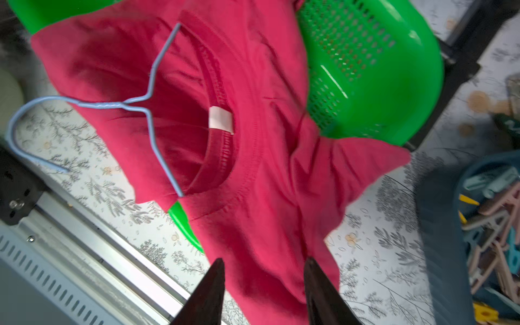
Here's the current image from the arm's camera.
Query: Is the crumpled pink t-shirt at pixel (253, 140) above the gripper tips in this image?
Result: Yes
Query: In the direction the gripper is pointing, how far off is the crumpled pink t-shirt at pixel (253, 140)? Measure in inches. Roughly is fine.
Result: Roughly 4 inches
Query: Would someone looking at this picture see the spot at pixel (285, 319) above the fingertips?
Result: No
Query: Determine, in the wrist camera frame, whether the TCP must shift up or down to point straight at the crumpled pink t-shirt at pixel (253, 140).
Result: Up
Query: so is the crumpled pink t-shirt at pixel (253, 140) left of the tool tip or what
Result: Yes
